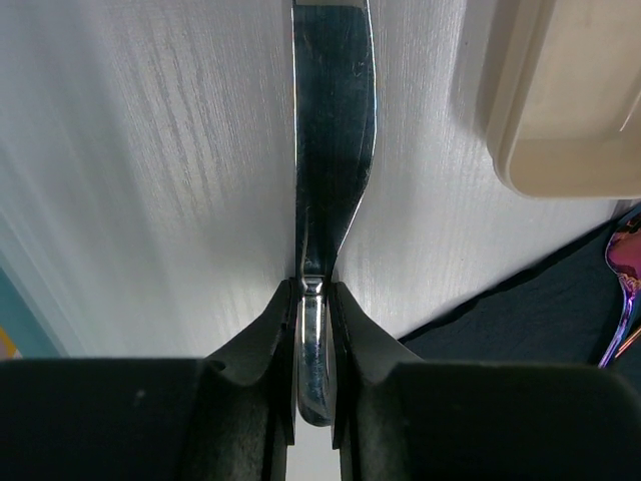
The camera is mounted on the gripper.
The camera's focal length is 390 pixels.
Question: Check whether the shiny metal utensil at (335,102) sits less than 0.1 metres away from the jaw tips.
Answer: Yes

Question: Along the direction of approach, how far does the beige tray at (564,127) lie ahead of the tips? Tell me briefly.
Answer: Roughly 0.013 metres.

Question: Should the end effector go left or right so it's aligned with the beige tray at (564,127)? Tell me briefly.
Answer: Hmm, right.

